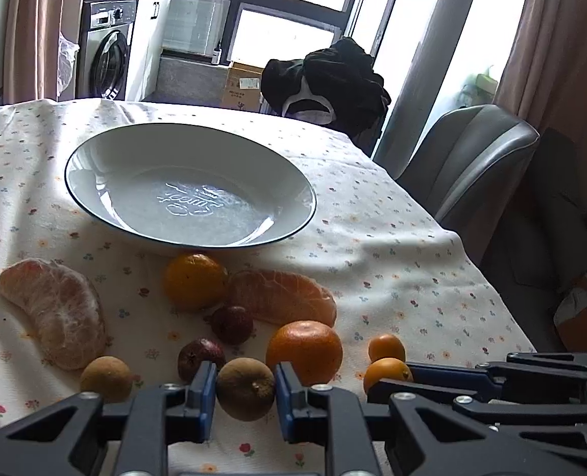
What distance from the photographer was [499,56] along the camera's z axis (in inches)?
45.06

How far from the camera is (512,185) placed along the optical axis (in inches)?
48.05

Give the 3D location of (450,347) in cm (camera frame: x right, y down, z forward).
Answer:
(13.2, 8.6, 28.5)

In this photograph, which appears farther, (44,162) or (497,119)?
(497,119)

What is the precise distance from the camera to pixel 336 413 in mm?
85

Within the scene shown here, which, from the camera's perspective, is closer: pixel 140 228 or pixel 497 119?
pixel 140 228

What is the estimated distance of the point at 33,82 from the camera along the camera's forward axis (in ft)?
3.128

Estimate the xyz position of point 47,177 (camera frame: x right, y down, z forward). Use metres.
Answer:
(-0.220, -0.061, 0.289)

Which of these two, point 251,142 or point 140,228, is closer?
point 140,228

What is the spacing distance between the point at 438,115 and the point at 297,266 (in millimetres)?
1256

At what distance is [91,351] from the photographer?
0.570 ft

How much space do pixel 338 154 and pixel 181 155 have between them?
0.835 feet

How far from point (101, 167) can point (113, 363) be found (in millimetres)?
201

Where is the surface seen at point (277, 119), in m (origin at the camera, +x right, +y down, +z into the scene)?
(-0.022, -0.199, 0.611)

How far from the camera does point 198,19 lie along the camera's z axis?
2506 mm

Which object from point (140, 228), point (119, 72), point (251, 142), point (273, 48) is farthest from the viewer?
point (273, 48)

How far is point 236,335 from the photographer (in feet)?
0.703

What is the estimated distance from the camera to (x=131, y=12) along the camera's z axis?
1669 millimetres

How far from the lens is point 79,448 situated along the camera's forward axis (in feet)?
0.198

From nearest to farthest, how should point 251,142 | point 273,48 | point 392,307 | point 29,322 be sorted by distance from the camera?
point 29,322 → point 392,307 → point 251,142 → point 273,48

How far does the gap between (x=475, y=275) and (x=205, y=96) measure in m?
2.678

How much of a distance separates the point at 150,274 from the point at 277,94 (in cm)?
114.9

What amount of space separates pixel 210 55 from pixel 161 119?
2557mm
